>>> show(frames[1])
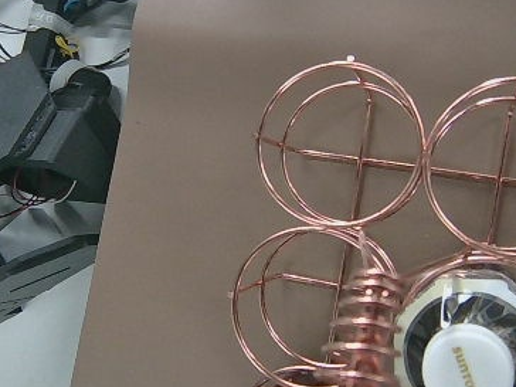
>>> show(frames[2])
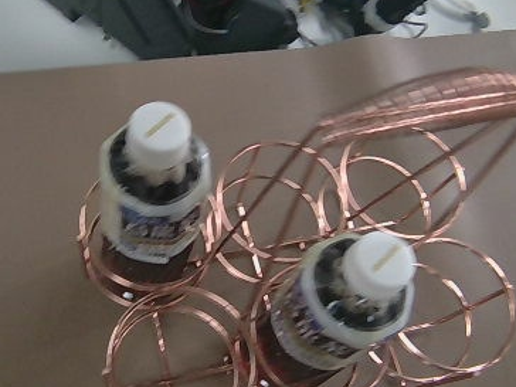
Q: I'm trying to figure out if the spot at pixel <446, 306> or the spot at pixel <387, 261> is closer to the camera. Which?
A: It's the spot at pixel <387, 261>.
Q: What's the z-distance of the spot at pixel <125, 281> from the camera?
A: Depth: 50.5 centimetres.
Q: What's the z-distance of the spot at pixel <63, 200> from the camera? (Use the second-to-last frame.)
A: Approximately 60.5 centimetres.
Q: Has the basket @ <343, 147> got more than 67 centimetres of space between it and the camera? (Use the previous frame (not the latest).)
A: no
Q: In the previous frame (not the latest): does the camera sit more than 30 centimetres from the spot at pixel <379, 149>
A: yes
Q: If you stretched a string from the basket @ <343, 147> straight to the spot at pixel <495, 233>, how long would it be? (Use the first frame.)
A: About 11.2 centimetres apart.
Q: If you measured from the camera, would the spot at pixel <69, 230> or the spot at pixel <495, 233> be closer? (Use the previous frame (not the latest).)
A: Closer: the spot at pixel <495, 233>
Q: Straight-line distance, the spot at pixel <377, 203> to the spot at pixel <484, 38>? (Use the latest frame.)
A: approx 23.7 centimetres
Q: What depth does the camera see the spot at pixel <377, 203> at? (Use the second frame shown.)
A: Maybe 60.9 centimetres.
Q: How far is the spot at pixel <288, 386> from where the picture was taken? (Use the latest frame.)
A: Somewhere near 48.3 centimetres.
